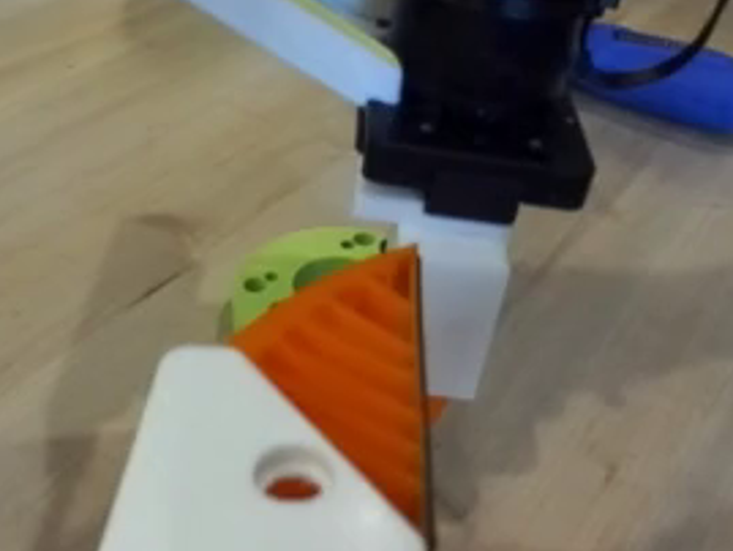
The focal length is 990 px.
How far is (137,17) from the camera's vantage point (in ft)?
2.199

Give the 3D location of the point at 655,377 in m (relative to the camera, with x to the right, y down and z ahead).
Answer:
(0.120, 0.042, 0.408)

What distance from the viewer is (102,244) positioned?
47.0cm

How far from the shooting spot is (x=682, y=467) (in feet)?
1.212

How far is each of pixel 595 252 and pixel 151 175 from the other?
23.0 cm

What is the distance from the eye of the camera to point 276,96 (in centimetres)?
59.0

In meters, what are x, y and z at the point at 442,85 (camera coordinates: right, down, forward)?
(0.022, -0.054, 0.278)

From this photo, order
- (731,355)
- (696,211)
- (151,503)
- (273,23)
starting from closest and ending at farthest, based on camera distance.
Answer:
(151,503), (273,23), (731,355), (696,211)

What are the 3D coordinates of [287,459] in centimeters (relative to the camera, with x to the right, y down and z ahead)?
(-0.9, 2.1, 11.4)

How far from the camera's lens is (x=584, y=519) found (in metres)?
0.351

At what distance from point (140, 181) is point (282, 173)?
72 mm

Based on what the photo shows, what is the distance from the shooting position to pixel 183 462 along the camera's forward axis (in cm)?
11.2

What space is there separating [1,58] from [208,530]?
1.889 ft

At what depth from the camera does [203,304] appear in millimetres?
438

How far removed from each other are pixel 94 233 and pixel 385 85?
23.9 cm

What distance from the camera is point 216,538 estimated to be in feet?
0.337

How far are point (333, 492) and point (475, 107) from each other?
0.623ft

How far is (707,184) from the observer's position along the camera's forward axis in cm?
52.6

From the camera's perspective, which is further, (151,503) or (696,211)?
(696,211)

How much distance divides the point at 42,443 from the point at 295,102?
277mm

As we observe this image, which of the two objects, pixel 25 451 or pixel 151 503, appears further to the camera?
pixel 25 451

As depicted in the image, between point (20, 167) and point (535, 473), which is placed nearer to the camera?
point (535, 473)

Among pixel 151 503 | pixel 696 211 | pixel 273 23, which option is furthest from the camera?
pixel 696 211
